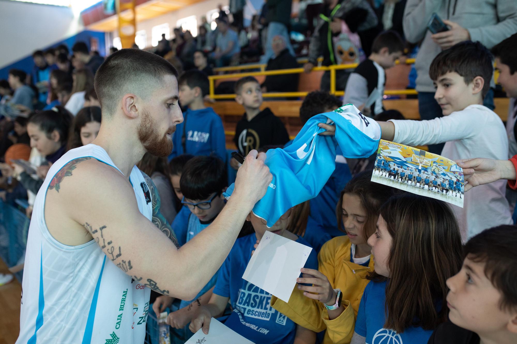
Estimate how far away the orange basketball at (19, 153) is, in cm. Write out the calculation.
Edges: (4, 154), (29, 154)
True size ≈ 32.4 cm
Apparent size = 29 - 4 = 25 px
Focal length ≈ 370 px
Depth = focal length * true size / apparent size = 370 * 32.4 / 25 = 479.5 cm
